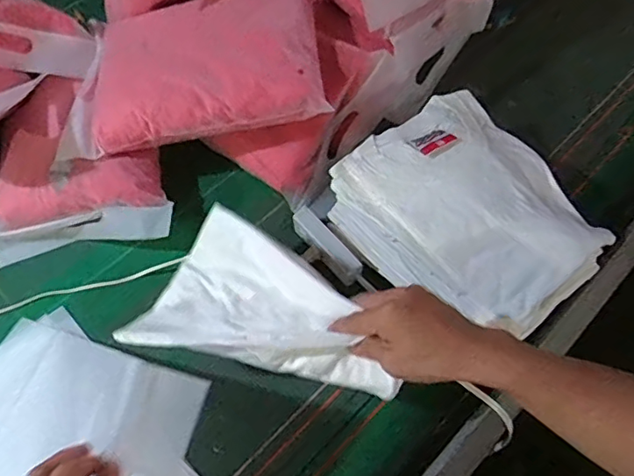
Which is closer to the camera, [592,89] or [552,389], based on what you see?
[552,389]

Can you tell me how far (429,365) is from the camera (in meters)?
0.448

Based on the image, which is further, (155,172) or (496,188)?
(155,172)

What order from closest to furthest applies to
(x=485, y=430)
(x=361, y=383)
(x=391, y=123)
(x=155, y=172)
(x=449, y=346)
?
(x=449, y=346), (x=361, y=383), (x=485, y=430), (x=155, y=172), (x=391, y=123)

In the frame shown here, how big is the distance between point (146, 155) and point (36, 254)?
19.0cm

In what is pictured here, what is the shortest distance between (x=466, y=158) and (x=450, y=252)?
0.381 feet

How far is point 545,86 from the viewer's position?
3.146 ft

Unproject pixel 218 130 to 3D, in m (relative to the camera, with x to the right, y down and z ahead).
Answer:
(-0.119, -0.130, 0.665)

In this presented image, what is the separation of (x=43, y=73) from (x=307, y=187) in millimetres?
374

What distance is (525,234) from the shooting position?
608mm

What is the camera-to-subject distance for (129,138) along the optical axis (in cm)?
67.4

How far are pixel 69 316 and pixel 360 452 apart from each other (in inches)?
15.02

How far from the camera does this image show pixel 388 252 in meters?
0.671

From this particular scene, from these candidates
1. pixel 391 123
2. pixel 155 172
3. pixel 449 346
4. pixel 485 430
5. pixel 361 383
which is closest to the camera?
pixel 449 346

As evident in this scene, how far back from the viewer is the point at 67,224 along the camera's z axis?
2.228 ft

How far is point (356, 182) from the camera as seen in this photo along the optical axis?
66.1 centimetres

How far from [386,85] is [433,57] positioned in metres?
0.139

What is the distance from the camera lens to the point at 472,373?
1.474 ft

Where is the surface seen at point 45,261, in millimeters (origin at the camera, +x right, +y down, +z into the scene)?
(-349, 31, 693)

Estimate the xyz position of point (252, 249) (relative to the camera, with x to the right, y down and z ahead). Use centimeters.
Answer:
(-7.0, 1.3, 59.0)

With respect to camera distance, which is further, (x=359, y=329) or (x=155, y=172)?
(x=155, y=172)

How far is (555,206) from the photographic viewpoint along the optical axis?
2.110 feet
